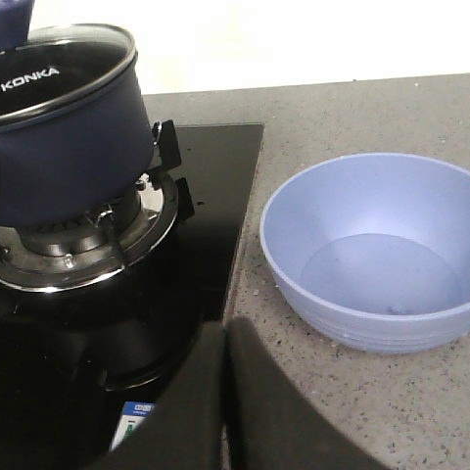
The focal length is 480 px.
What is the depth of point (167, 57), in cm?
61.9
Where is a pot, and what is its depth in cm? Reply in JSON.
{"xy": [35, 129], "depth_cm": 29.9}
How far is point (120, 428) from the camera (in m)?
0.285
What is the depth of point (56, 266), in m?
0.393
